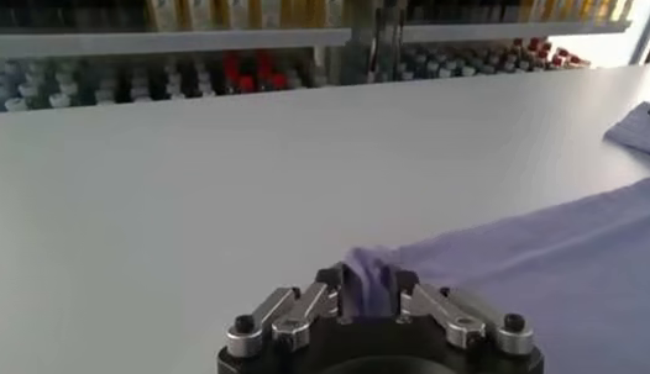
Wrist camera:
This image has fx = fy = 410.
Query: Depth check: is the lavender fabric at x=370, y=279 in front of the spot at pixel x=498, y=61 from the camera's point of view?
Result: Yep
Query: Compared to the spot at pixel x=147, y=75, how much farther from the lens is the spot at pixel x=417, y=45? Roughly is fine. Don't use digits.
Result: Twenty-six centimetres
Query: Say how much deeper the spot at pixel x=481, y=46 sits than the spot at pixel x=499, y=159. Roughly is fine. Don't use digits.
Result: One hundred four centimetres
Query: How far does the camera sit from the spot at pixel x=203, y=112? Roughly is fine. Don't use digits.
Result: Thirty-nine centimetres
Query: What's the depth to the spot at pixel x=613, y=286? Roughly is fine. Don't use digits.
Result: Twenty-three centimetres
